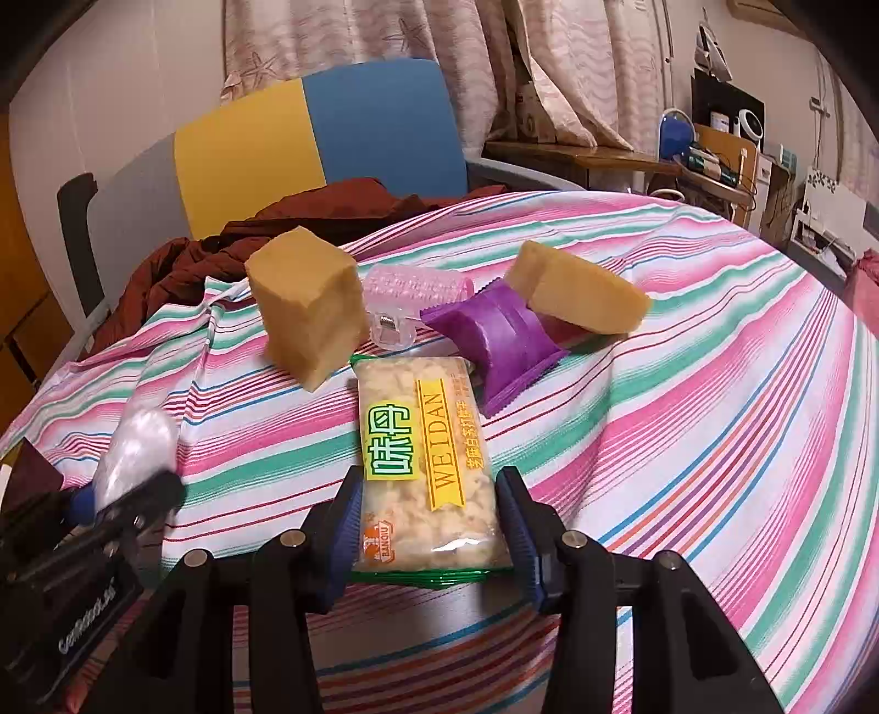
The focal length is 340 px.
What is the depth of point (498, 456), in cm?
13.9
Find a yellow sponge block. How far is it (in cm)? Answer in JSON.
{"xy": [306, 288], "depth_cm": 15.1}
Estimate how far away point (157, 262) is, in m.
0.399
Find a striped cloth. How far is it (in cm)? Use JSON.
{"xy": [718, 435], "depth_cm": 12.1}
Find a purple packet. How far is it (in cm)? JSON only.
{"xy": [493, 328], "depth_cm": 15.6}
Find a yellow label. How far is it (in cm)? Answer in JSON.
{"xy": [444, 477], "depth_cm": 11.1}
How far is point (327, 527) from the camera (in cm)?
8.2
